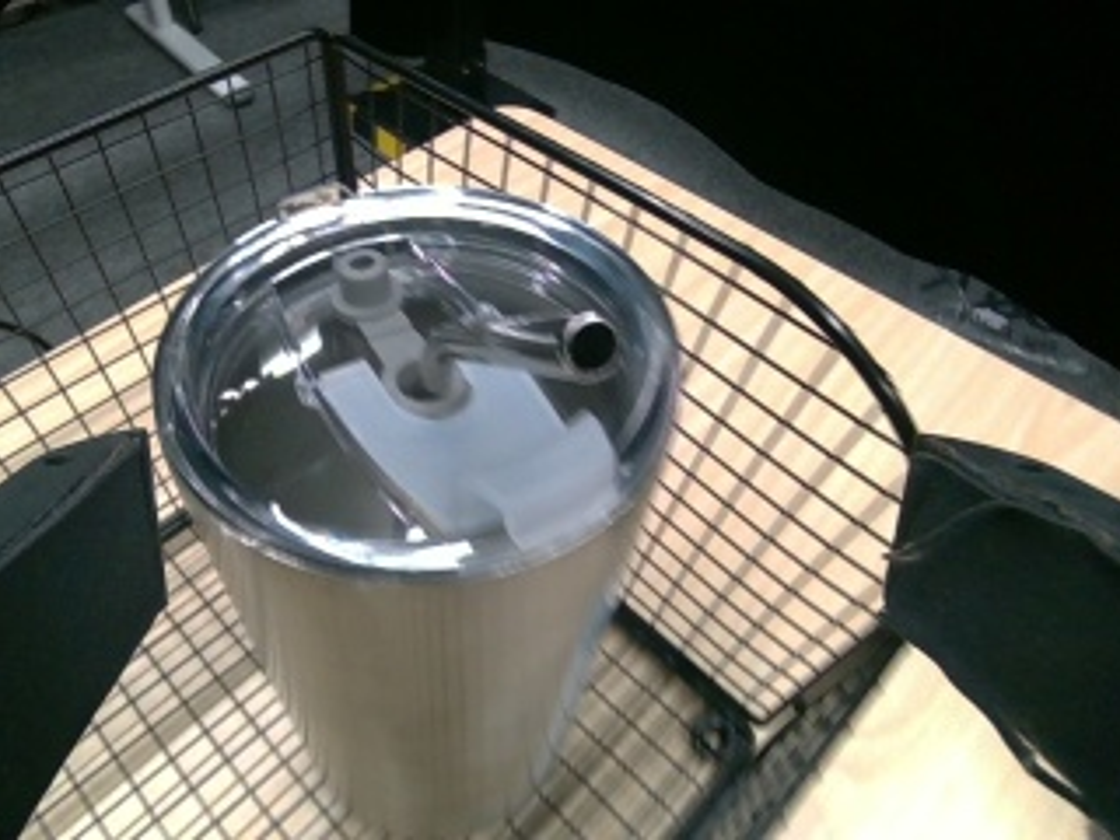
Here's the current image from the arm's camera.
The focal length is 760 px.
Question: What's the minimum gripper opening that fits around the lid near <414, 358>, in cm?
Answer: I'd put it at 8.4 cm.

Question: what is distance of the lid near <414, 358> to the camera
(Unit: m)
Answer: Looks like 0.126 m.

